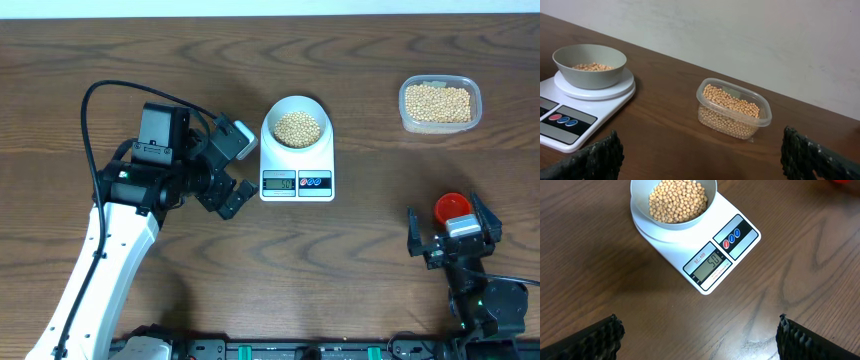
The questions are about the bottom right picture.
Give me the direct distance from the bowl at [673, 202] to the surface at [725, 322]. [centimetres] 21.1 centimetres
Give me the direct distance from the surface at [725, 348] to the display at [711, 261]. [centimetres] 14.3 centimetres
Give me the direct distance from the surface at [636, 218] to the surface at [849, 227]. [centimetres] 40.2 centimetres
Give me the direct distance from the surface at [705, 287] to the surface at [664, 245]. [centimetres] 9.6 centimetres
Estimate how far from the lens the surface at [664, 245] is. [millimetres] 267 millimetres
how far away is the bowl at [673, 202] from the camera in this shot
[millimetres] 252 millimetres
